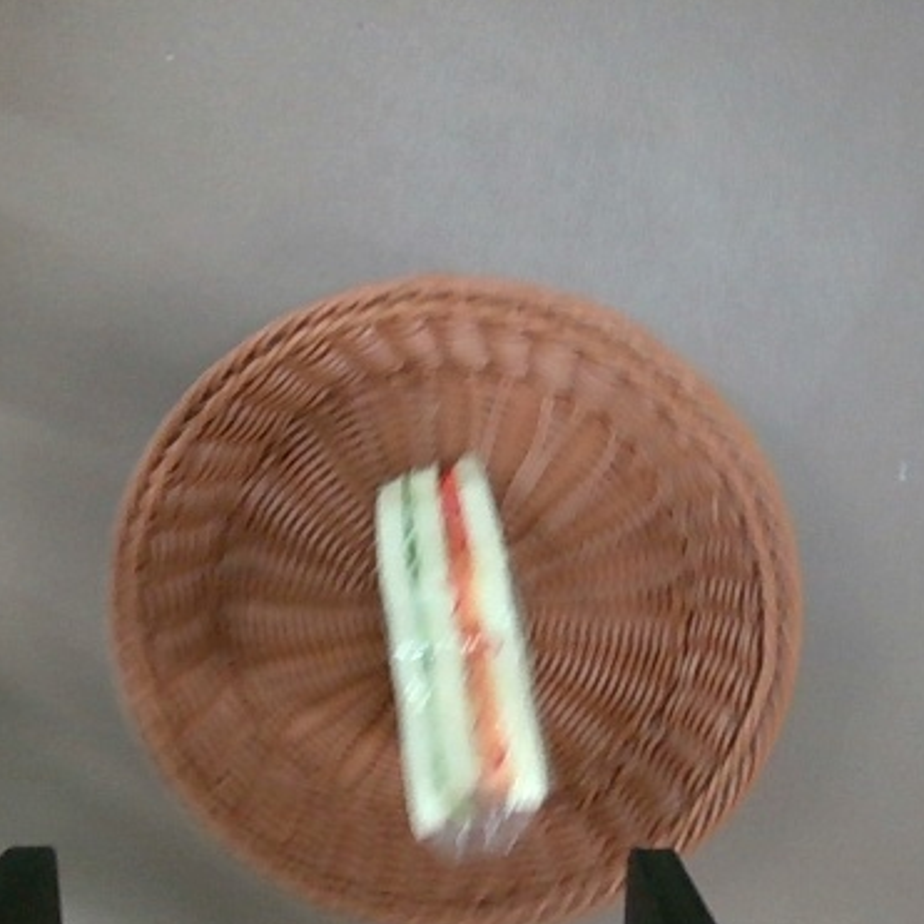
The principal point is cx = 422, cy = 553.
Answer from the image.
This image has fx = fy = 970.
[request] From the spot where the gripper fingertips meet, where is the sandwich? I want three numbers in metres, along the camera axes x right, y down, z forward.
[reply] (0.026, -0.015, 0.214)
